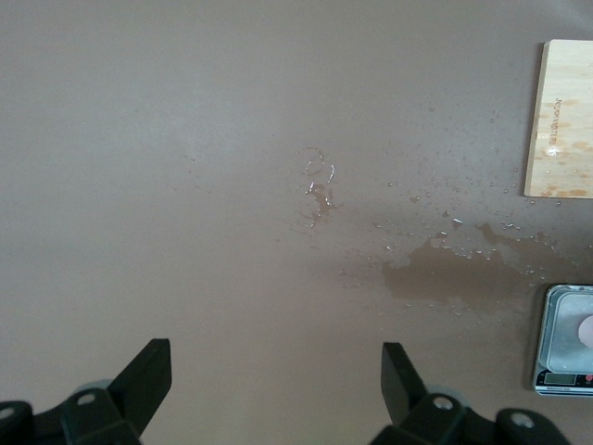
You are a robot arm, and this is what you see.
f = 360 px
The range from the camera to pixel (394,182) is 23.2 inches.
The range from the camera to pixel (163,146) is 22.6 inches.
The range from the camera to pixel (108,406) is 4.0 inches.
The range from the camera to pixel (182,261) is 23.8 inches.
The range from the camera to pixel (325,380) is 25.3 inches.
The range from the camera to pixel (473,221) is 23.6 inches.
